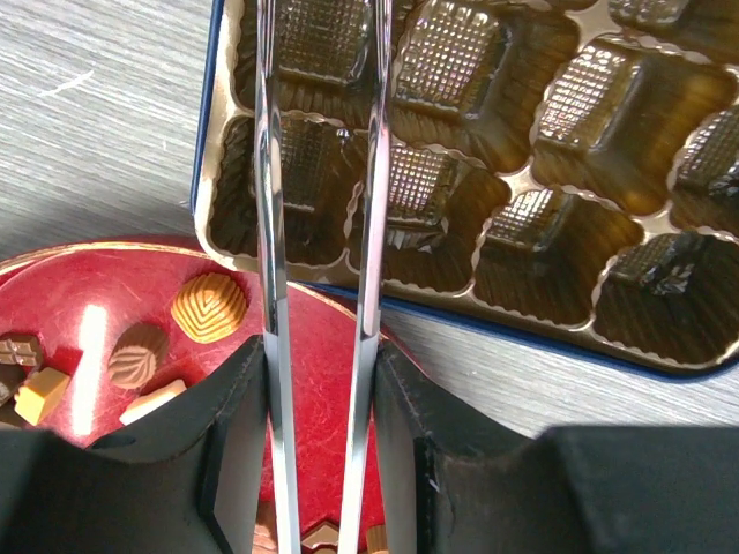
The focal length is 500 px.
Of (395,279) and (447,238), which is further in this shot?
(447,238)

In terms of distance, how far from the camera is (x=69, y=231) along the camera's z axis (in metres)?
0.21

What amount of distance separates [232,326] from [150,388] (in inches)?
3.12

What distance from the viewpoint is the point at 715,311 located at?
0.588 feet

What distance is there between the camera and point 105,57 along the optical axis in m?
0.18

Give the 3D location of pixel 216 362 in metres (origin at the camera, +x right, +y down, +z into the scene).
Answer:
(-0.077, 0.043, 0.246)

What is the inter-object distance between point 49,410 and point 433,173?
22.9cm

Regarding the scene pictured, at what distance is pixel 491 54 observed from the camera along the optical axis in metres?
0.17

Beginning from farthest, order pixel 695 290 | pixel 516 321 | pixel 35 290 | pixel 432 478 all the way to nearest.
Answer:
1. pixel 35 290
2. pixel 695 290
3. pixel 516 321
4. pixel 432 478

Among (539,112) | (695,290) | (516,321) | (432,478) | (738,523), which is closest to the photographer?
(738,523)

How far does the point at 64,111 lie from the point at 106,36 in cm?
3.6

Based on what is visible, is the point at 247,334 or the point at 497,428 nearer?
the point at 497,428

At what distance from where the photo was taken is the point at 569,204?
0.20 m

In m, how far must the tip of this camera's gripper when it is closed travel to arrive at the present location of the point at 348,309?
0.05

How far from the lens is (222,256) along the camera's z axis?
0.491ft

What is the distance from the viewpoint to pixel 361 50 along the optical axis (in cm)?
17.1

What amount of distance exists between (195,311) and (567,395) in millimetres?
184

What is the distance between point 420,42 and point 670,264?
130mm

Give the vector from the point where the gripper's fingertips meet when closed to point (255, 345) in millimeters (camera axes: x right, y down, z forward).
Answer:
(-14, -2, -21)

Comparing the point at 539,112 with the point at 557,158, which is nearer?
the point at 539,112

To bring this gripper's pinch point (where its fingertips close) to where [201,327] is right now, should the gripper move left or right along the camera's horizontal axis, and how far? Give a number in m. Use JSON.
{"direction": "left", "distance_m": 0.058}

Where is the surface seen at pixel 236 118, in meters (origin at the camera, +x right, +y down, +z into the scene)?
(-0.036, -0.043, 0.134)

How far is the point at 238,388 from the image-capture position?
0.10 m

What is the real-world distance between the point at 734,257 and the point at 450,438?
0.500 feet

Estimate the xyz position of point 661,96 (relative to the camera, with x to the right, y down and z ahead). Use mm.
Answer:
(91, -57, 164)

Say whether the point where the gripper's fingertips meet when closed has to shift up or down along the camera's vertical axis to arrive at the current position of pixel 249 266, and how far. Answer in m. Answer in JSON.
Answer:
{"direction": "up", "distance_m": 0.023}

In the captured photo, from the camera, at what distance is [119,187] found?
0.668 feet
